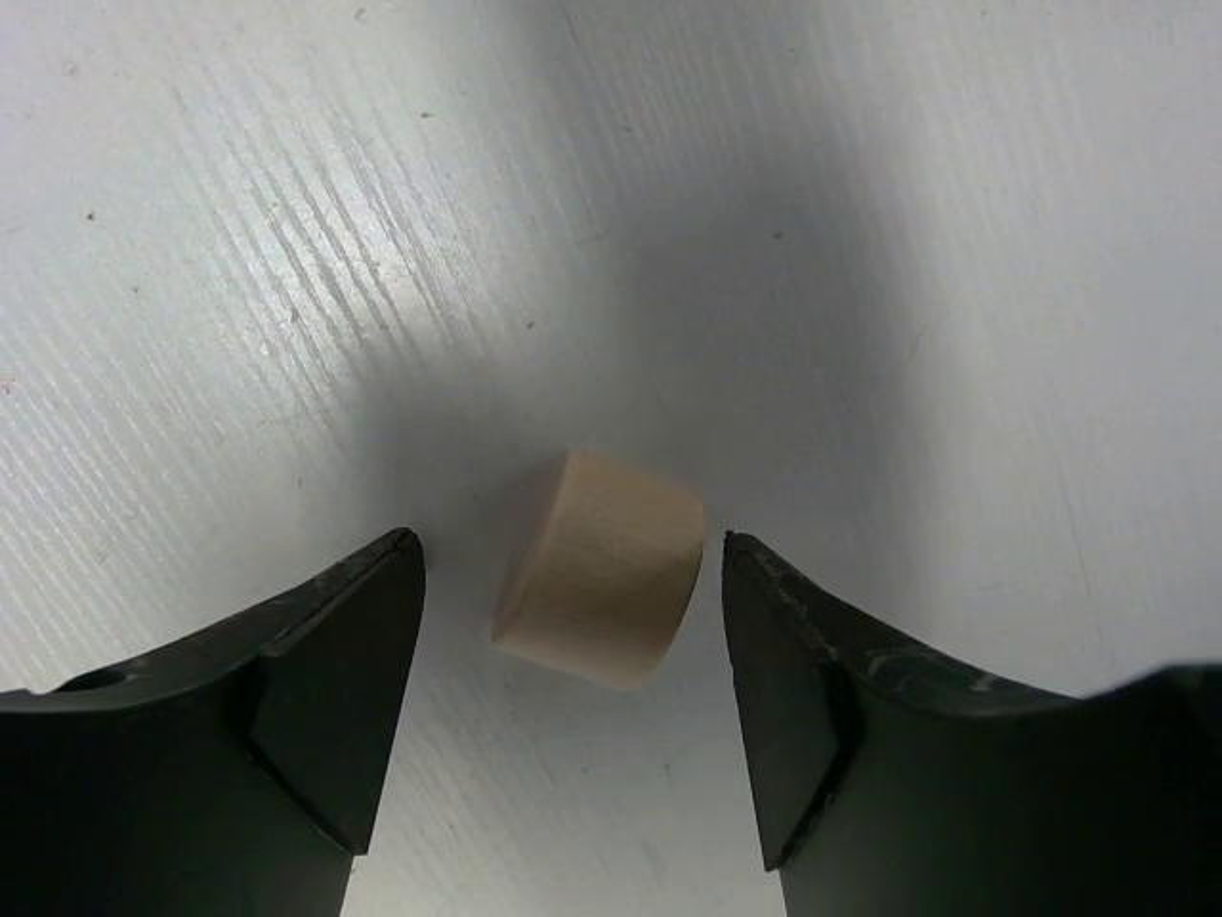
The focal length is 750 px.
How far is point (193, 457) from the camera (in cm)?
14.4
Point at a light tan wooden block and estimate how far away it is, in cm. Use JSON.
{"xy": [598, 566], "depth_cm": 13.4}
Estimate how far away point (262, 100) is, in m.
0.129
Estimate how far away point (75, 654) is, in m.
0.152
